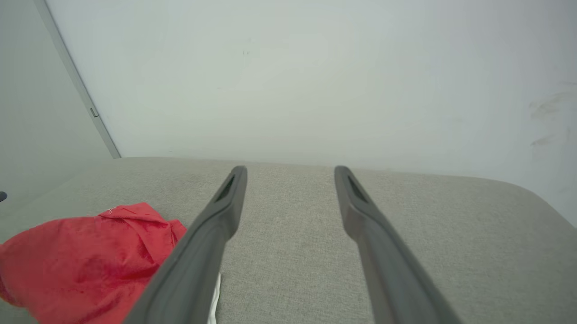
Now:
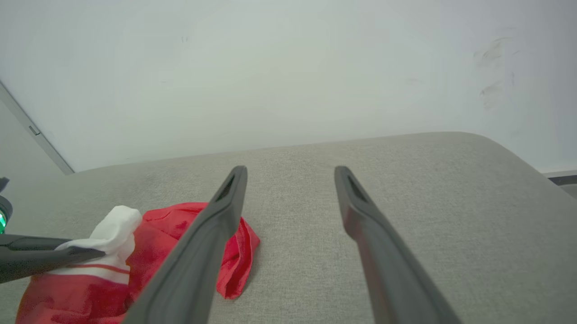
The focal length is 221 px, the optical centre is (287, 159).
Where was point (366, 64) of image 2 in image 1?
[415, 99]
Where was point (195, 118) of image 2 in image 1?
[240, 125]
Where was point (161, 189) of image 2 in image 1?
[205, 189]
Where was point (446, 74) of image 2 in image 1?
[497, 121]
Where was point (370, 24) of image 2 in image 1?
[426, 63]
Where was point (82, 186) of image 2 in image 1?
[132, 173]
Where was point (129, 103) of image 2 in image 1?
[183, 103]
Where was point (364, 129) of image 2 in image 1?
[402, 161]
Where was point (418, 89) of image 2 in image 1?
[465, 131]
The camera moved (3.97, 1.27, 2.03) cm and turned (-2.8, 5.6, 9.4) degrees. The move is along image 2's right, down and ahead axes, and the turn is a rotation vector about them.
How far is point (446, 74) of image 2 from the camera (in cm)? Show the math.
Match in image 1: (497, 121)
Lens distortion: too large to triangulate
Depth ≈ 53.5 cm
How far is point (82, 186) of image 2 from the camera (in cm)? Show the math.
Match in image 1: (132, 173)
Lens distortion: too large to triangulate
Depth ≈ 49.7 cm
